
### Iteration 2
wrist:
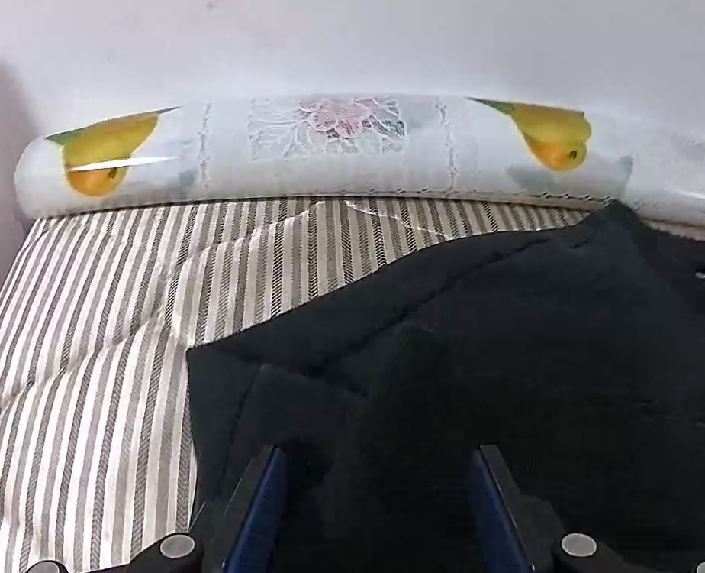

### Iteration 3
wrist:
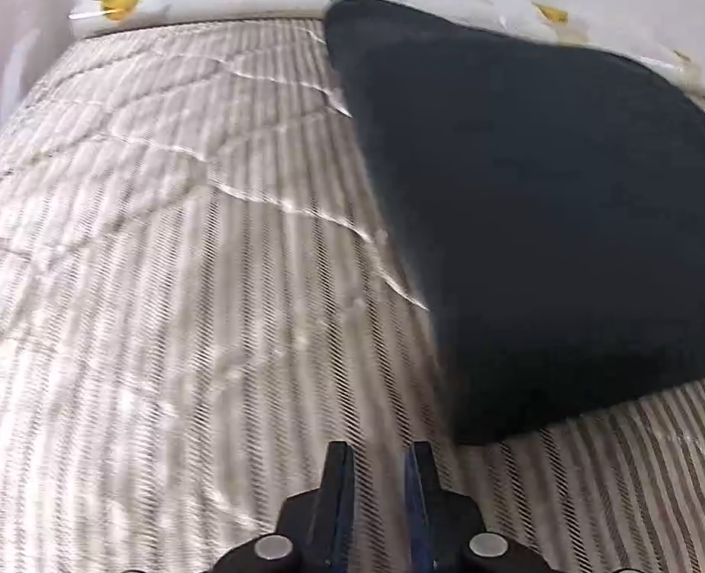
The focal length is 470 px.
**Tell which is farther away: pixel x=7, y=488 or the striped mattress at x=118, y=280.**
I'd go with the striped mattress at x=118, y=280.

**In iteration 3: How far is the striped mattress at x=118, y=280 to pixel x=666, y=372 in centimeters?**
Around 20.9 cm.

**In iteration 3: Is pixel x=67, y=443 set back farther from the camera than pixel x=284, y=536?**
Yes.

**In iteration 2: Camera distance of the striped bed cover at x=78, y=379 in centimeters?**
The camera is 16.9 cm from the striped bed cover at x=78, y=379.

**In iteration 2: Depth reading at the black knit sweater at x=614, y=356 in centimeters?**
16.8 cm, roughly.

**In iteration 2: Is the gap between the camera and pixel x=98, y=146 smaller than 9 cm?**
No.

